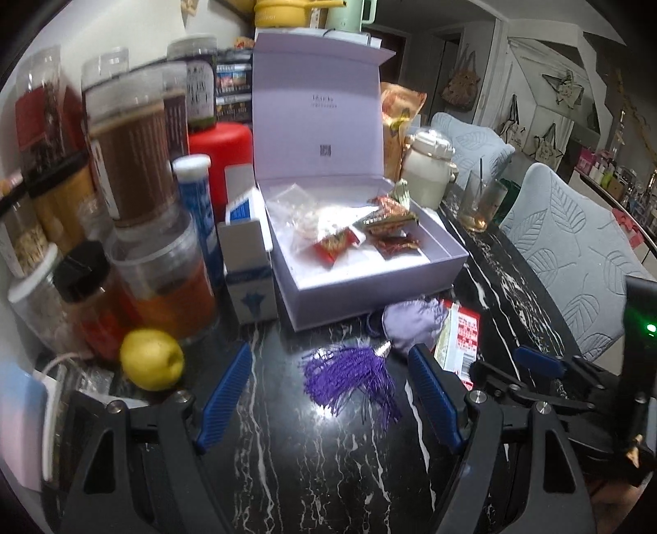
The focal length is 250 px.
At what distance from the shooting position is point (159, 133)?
0.12 meters

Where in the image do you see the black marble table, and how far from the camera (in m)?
(287, 472), 0.149 m

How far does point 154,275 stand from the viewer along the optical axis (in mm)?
152

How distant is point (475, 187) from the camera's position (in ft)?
1.31

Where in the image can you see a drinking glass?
[478, 203]

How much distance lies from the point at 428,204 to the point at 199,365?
1.462 ft

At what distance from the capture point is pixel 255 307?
22.8 cm

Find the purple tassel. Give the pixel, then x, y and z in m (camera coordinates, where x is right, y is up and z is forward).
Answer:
(349, 379), at (0.020, -0.090, 0.209)

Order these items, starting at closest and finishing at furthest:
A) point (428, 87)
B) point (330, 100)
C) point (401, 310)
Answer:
point (401, 310), point (330, 100), point (428, 87)

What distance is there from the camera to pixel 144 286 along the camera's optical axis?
0.15m

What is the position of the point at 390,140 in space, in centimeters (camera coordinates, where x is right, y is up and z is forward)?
(11.5, 24.9, 40.0)

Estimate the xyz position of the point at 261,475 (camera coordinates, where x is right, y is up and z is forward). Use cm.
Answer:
(-4.9, -15.0, 14.3)

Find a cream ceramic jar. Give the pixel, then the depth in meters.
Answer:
[427,175], 0.394 meters

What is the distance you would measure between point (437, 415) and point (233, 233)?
16.0 cm

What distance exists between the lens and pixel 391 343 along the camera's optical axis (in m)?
0.23

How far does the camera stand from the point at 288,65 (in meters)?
0.28

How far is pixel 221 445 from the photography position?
155 mm

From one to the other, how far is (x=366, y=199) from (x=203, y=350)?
358 mm

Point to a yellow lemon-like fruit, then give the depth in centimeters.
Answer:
(151, 360), 15.1 centimeters

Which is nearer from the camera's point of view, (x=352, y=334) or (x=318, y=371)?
(x=318, y=371)

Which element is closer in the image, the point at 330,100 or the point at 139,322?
the point at 139,322

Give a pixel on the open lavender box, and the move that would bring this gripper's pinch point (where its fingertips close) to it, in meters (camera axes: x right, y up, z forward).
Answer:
(369, 279), offset (0.040, 0.033, 0.102)

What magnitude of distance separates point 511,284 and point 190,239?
1.487 ft
